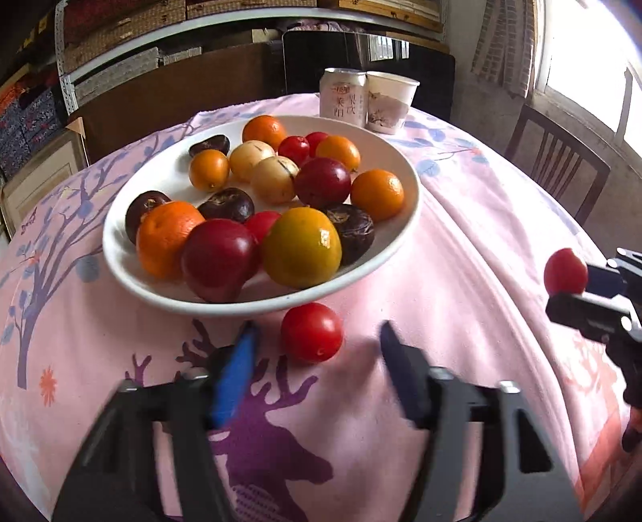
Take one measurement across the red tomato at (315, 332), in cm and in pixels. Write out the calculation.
Physical size ~ 2.8 cm
Endpoints: (280, 332), (342, 332)
Apparent size = 342 - 280 = 62 px
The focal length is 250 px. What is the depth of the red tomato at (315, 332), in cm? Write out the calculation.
Depth = focal length * physical size / apparent size = 250 * 2.8 / 62 = 11.3 cm
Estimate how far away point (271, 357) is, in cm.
11.9
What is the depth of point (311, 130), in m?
0.250
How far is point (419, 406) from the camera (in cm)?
6.3
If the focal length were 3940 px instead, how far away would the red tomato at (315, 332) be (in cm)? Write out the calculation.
Depth = focal length * physical size / apparent size = 3940 * 2.8 / 62 = 177.9 cm
